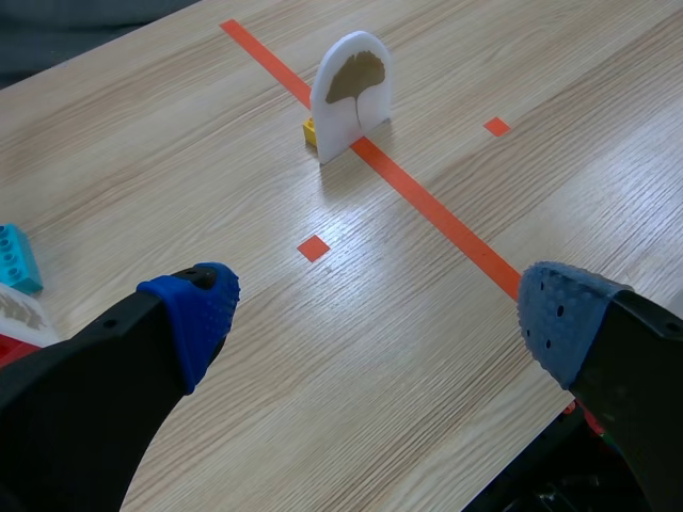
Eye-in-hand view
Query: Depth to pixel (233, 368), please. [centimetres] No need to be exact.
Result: 30
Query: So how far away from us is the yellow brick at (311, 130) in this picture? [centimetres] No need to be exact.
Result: 39
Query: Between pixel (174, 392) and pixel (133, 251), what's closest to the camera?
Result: pixel (174, 392)
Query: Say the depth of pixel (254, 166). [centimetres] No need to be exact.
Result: 39
